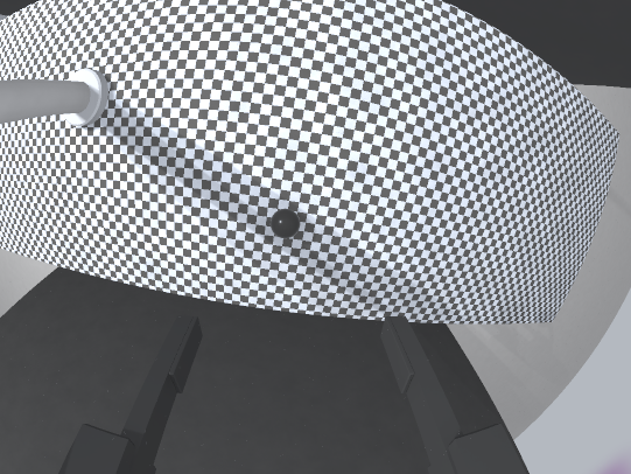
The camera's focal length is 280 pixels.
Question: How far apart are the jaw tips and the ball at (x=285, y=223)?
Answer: 238 mm

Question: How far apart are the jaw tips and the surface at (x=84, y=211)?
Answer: 449 mm

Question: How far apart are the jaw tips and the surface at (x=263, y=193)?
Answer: 277 mm

